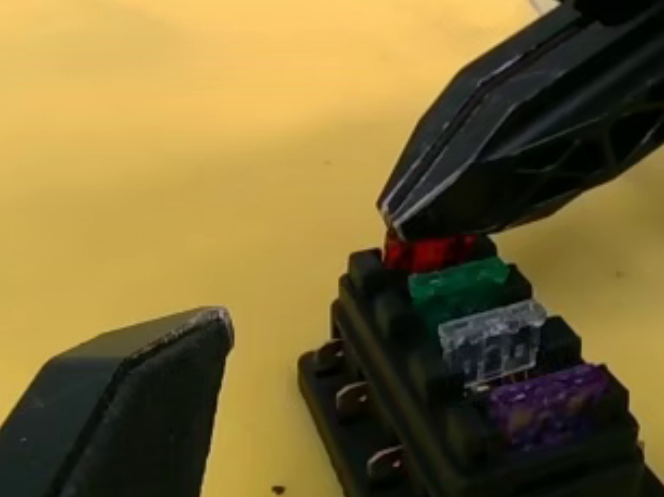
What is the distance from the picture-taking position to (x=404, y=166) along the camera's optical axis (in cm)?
16.4

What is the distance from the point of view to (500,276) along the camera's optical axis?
0.503ft

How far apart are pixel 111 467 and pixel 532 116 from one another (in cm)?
10.4

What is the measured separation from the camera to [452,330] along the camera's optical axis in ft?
0.468

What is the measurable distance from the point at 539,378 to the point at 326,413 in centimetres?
4.5

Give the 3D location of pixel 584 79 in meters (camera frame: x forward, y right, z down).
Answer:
(0.151, 0.046, -0.031)

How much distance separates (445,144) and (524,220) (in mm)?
22

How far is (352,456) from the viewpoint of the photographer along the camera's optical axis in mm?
155

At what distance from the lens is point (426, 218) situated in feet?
0.513

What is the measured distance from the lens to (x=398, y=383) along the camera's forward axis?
14.6 centimetres

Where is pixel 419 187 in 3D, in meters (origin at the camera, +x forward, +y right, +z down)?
(0.158, 0.017, -0.011)

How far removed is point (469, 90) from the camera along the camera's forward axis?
0.159 metres

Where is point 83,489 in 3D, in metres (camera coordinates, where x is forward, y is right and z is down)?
(0.068, -0.019, 0.018)

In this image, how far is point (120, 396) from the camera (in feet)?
0.251

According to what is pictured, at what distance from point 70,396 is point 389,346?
81 mm

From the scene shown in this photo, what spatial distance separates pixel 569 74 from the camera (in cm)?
15.0

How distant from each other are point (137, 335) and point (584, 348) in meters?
0.130

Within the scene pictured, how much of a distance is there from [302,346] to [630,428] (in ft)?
0.264
